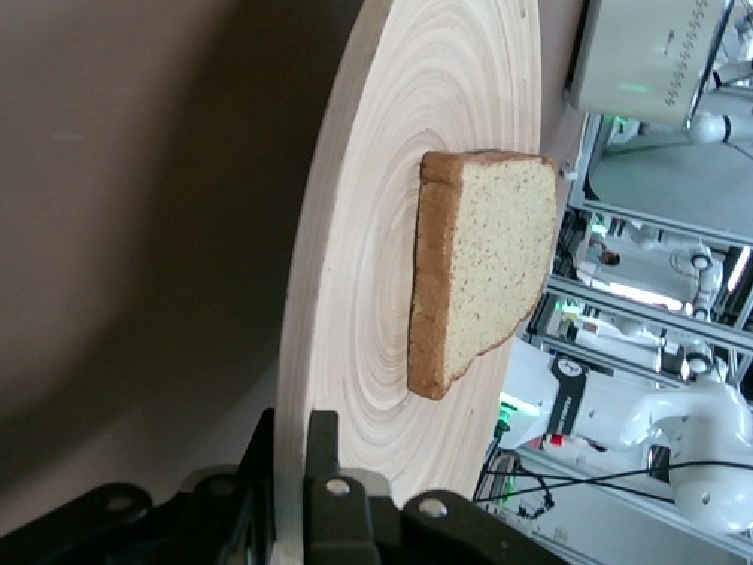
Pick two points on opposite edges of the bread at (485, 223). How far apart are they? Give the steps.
Physical size ≈ 10.5 cm
Opposite edges: (476, 357), (490, 151)
Apparent size = √((490 - 476)² + (357 - 151)²) = 206 px
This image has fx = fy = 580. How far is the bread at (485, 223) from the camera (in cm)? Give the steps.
Distance = focal length × physical size / apparent size = 580 × 10.5 / 206 = 29.6 cm
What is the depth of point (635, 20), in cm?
77.9
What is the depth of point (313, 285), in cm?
12.0
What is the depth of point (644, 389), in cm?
89.9
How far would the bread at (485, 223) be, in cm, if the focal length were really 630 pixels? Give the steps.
Distance = focal length × physical size / apparent size = 630 × 10.5 / 206 = 32.1 cm
